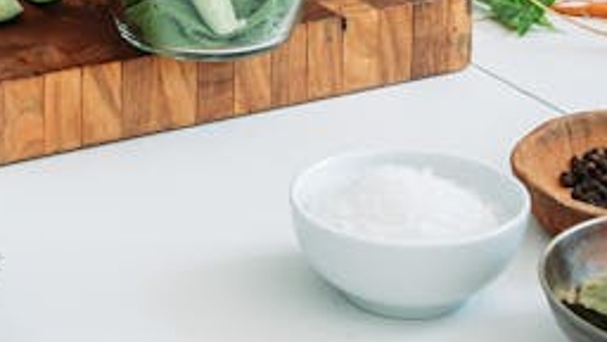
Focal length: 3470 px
Would you mind estimating how wide the white bowl @ (406, 255) is? Answer in a sentence.
It's about 0.3 ft across.

What's the depth to the white bowl @ (406, 255)? Tell me briefly.
Somewhere near 4.8 ft.

